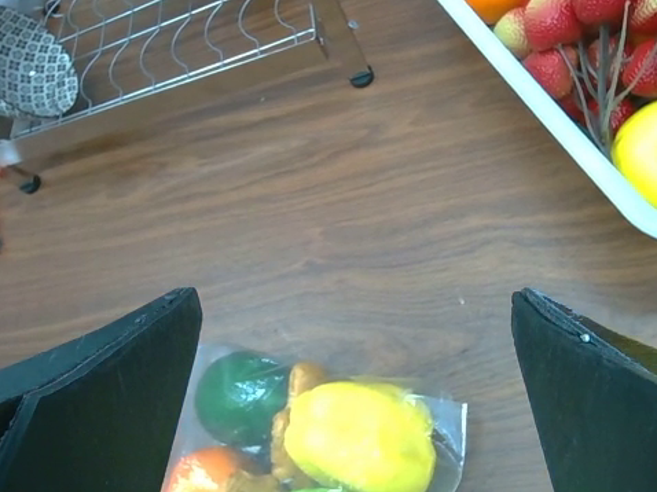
* **pixel (380,267) distance from lens:** 43.8 cm
* **pixel (136,215) distance from lens:** 54.4 cm
* **pixel (652,18) distance from lens:** 32.2 cm
* **pixel (525,187) distance from lens:** 41.6 cm
* **pixel (150,202) distance from lens:** 54.4 cm
* **pixel (124,371) distance from lens:** 10.5 cm
